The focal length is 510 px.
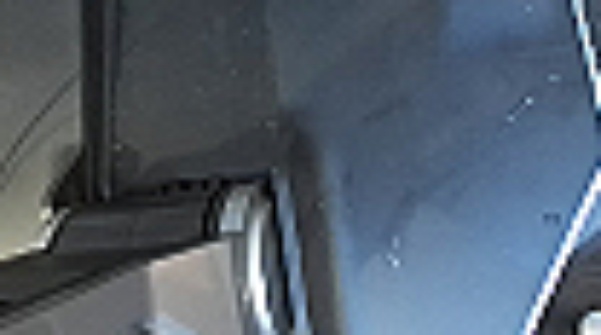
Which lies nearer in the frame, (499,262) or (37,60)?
(499,262)

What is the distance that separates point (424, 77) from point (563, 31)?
0.100 m

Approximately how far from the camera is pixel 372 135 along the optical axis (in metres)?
0.399

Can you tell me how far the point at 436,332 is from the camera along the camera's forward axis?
0.377 meters

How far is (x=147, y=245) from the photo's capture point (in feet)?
1.106

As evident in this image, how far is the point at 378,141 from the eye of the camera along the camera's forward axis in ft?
1.304

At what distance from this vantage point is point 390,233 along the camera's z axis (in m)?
0.390

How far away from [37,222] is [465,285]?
1.229ft

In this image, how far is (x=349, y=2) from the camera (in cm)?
41.0

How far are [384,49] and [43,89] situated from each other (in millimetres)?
327

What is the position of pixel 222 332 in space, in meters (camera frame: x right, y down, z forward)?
(-0.050, 0.103, 0.322)

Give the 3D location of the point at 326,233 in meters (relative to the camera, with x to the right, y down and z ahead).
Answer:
(0.019, 0.051, 0.400)

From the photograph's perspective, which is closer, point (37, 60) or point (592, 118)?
point (592, 118)

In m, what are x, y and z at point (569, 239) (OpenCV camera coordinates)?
(0.182, 0.048, 0.364)

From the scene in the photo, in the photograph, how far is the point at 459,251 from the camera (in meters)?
0.378

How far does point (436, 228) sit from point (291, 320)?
0.416 ft

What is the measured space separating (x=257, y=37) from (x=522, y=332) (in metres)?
0.315

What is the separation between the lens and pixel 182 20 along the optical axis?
0.484 meters

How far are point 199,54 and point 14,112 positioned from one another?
0.642 feet

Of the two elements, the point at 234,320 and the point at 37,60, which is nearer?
the point at 234,320

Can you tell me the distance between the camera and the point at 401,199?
390 millimetres
